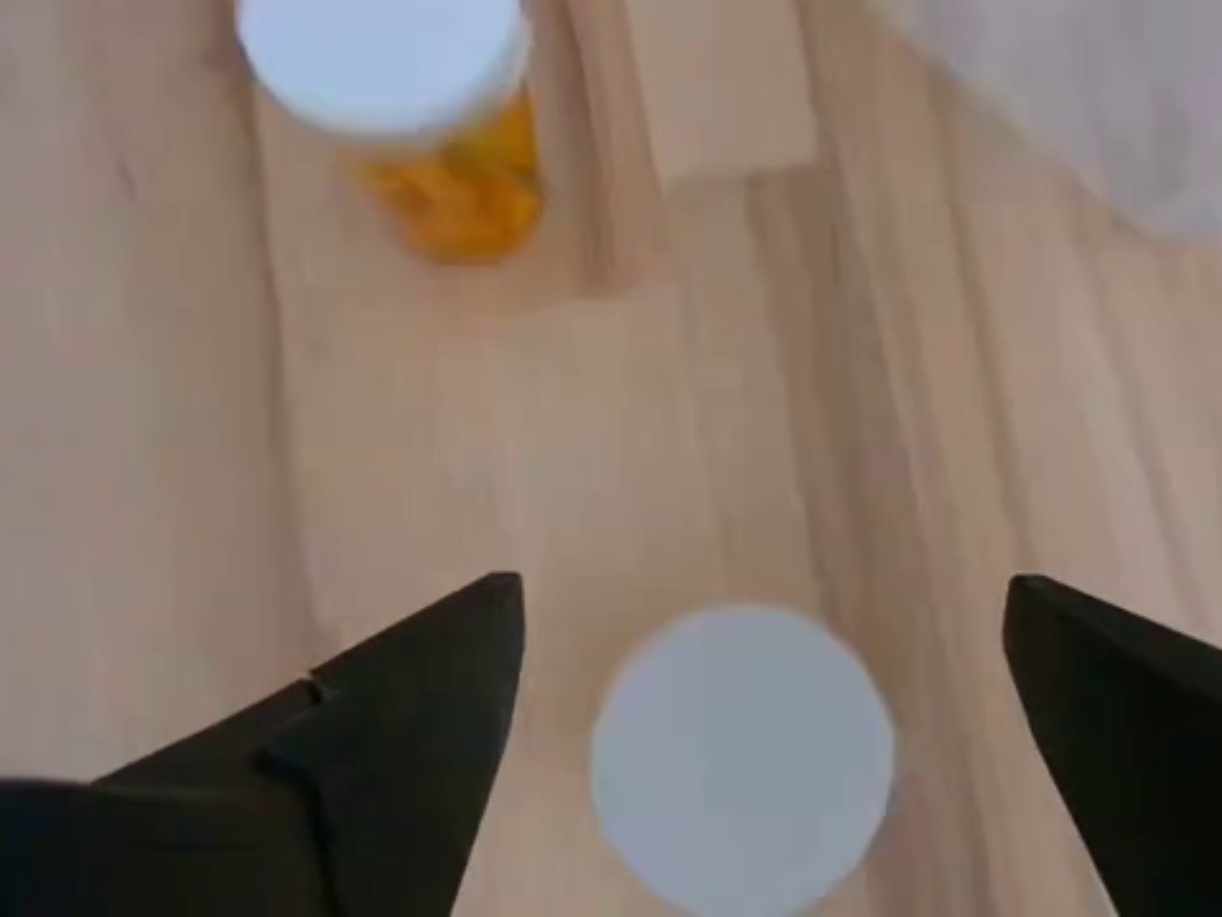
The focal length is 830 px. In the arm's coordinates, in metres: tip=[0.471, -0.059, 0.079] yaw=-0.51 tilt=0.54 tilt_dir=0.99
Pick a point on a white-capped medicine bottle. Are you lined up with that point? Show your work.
White-capped medicine bottle: pixel (742, 755)
Spot straight below the gripper: (764, 607)
Gap right in the picture ≈ -0.003 m
Gap up in the picture ≈ -0.021 m
Picture right, in the arm's axes = (cos(yaw), sin(yaw)) = (cos(-0.51), sin(-0.51)) = (0.873, -0.488)
Picture up, in the arm's axes = (-sin(yaw), cos(yaw)) = (0.488, 0.873)
Move = gap right × picture right + gap up × picture up = -0.003 × (0.873, -0.488) + (-0.021) × (0.488, 0.873) = (-0.013, -0.017) m
Goal = tip + move = (0.471, -0.059) + (-0.013, -0.017) = (0.458, -0.076) m
Length of the move = √((-0.013)² + (-0.017)²) = 0.021 m
Lined up (within 0.02 m)? 0.021 ≥ 0.02, so no
